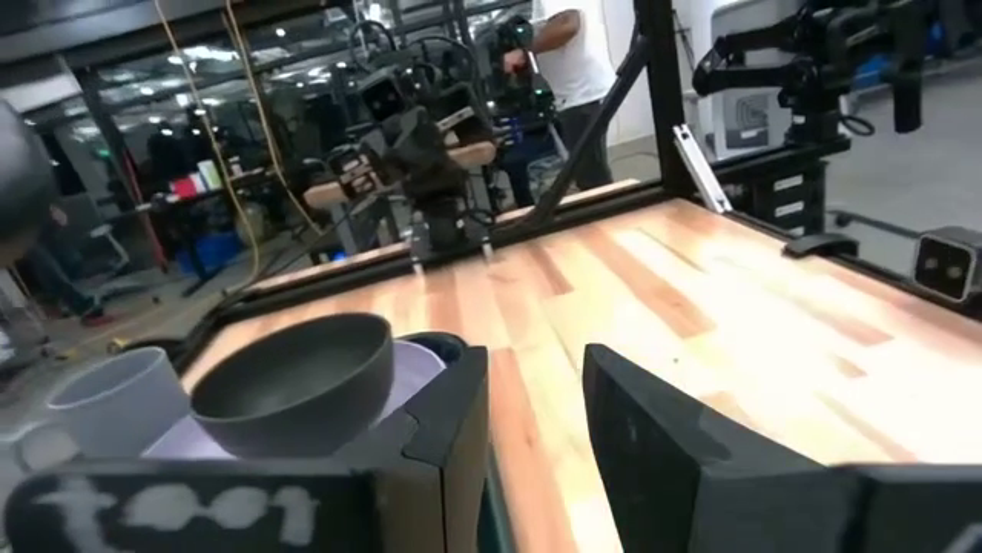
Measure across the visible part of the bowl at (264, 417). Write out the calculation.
Actual size: about 14.7 cm
Edges: (192, 391), (392, 382)
Size in pixels = sqrt((392 - 192)^2 + (391 - 382)^2) = 200 px
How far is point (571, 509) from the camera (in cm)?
29.3
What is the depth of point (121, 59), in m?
4.134
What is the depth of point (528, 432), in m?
0.362
